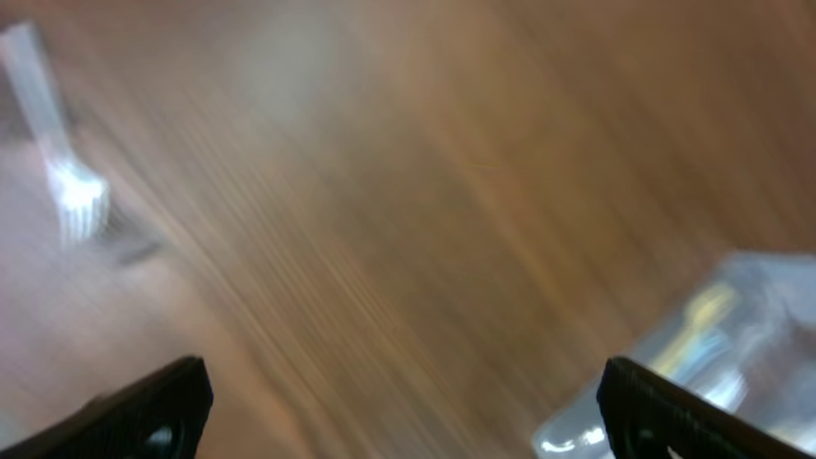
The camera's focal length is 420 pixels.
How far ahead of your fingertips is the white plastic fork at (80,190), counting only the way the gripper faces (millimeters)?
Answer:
235 mm.
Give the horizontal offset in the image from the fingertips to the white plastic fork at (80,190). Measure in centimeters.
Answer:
Left: 26.1 cm.
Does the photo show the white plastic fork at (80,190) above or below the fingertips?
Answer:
Above.
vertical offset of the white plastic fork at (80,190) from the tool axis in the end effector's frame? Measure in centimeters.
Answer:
Down: 4.2 cm.
